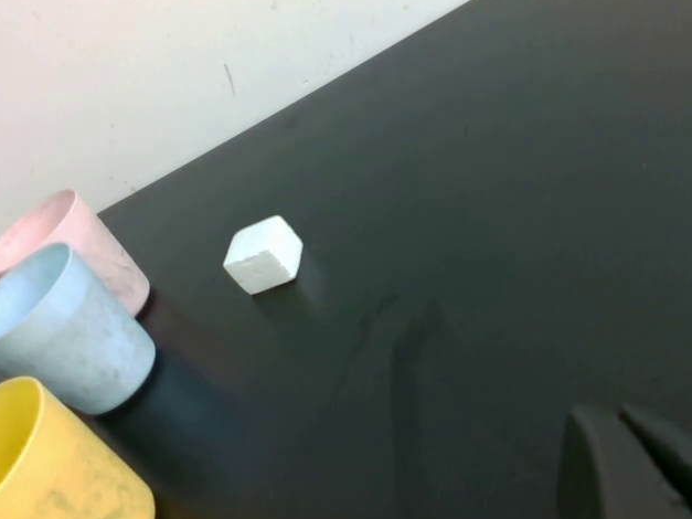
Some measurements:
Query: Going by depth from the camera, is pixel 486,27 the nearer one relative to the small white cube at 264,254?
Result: No
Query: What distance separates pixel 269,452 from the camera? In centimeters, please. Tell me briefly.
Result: Pixel 269,452 has a depth from the camera of 30.7 centimeters.
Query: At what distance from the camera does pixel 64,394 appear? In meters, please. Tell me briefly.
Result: In this image, the depth of pixel 64,394 is roughly 0.377 meters.
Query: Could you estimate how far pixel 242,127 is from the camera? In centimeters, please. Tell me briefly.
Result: Relative to the camera, pixel 242,127 sits at a depth of 59.4 centimeters.
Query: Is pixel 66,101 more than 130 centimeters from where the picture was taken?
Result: No
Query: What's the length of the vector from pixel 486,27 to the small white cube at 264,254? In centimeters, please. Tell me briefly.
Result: The estimated distance from the small white cube at 264,254 to pixel 486,27 is 24.5 centimeters.
